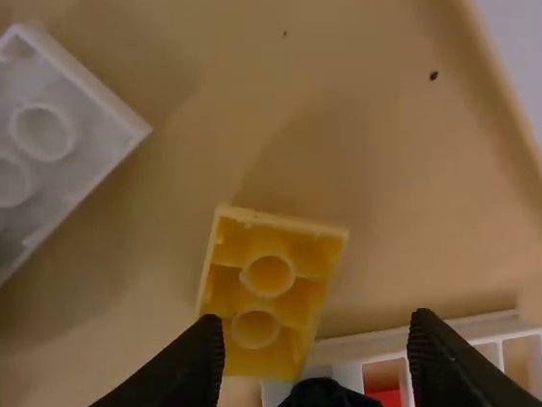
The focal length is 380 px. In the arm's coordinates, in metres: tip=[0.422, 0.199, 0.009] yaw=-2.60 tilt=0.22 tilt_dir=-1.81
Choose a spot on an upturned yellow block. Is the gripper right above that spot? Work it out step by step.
Upturned yellow block: at (276, 304)
Going straight down, the gripper lands at: (315, 322)
Offset right in the image ≈ -0.010 m
Offset up in the image ≈ 0.005 m
Image right, in the arm's axes = (cos(yaw), sin(yaw)) = (cos(-2.60), sin(-2.60)) = (-0.857, -0.516)
Image up, in the arm's axes = (-sin(yaw), cos(yaw)) = (0.516, -0.857)
Move = offset right · image right + offset up · image up = -0.010 · (-0.857, -0.516) + 0.005 · (0.516, -0.857) = (0.011, 0.001) m
New position = tip + move = (0.422, 0.199) + (0.011, 0.001) = (0.433, 0.200) m
Distance to move = √(0.011² + 0.001²) = 0.011 m
Lined up (within 0.02 m)? 0.011 < 0.02, so yes
